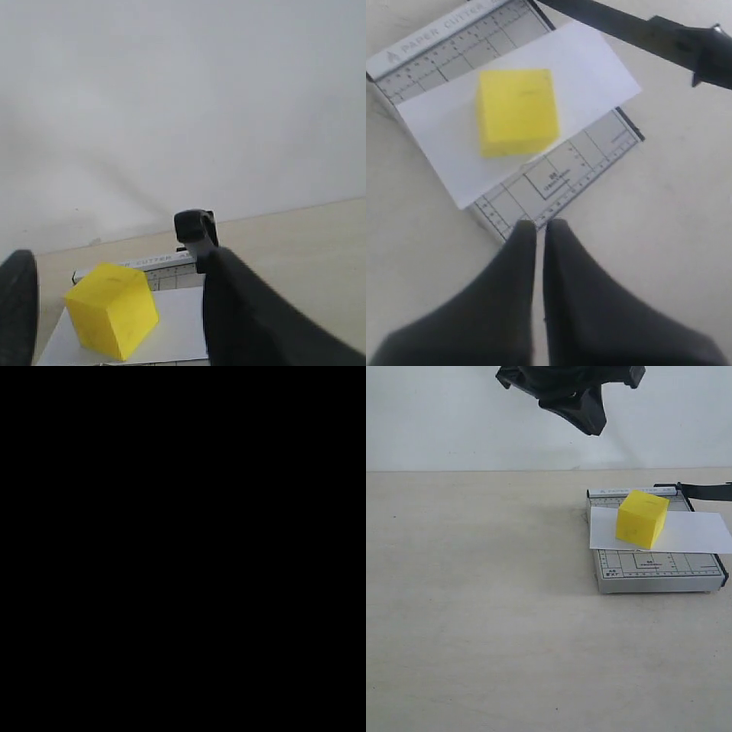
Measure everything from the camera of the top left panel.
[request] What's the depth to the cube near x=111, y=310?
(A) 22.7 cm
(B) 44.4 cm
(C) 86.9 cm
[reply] (B)
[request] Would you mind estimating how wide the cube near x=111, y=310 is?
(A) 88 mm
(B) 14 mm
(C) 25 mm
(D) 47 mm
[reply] (A)
